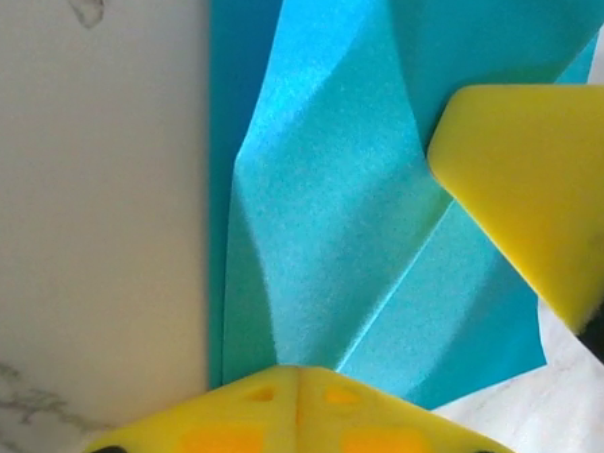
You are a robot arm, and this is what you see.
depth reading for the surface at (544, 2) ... 96mm
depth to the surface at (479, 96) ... 86mm
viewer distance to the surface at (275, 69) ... 70mm
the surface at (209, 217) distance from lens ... 72mm
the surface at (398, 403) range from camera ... 76mm
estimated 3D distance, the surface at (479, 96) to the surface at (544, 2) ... 27mm
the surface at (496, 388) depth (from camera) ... 152mm
